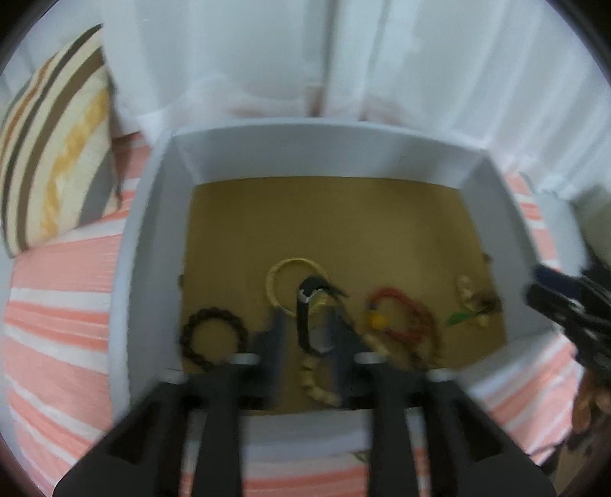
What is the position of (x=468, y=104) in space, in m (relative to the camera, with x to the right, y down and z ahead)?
(0.265, -0.238, 0.252)

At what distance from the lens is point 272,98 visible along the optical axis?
0.271 m

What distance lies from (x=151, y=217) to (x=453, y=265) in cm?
37.0

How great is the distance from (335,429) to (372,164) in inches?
12.47

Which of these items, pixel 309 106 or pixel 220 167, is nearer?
pixel 220 167

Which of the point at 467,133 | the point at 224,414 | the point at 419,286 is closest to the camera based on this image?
the point at 224,414

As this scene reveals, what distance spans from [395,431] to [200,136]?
28.8 cm

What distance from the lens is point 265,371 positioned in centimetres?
7.5

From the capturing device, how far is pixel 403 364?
8.83 inches

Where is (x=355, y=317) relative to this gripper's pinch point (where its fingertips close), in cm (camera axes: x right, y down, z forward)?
(5.6, 3.4, 11.5)

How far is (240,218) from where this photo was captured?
11.12 inches

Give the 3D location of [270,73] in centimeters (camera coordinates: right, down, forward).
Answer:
(-4.3, -23.1, 23.8)

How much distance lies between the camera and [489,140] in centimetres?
33.8

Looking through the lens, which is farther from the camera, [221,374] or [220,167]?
[220,167]

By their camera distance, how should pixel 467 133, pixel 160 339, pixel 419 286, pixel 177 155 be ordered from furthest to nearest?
pixel 467 133 → pixel 419 286 → pixel 177 155 → pixel 160 339

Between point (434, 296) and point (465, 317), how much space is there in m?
0.062

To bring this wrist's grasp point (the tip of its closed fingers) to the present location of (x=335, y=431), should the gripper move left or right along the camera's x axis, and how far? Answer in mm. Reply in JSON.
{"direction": "right", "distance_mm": 21}

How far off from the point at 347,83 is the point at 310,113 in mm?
81

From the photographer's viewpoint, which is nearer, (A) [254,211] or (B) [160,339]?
(B) [160,339]

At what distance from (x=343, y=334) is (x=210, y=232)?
22.8 centimetres

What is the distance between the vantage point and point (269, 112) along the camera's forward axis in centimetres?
28.9

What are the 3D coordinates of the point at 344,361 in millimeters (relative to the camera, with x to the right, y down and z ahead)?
(14, 38, 77)

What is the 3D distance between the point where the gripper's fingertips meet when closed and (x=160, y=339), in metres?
0.141

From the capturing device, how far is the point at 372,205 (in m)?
0.314

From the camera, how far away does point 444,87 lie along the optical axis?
22.3 cm

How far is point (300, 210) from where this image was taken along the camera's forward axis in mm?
296

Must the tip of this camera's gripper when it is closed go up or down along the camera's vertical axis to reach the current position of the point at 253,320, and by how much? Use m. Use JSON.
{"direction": "down", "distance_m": 0.035}
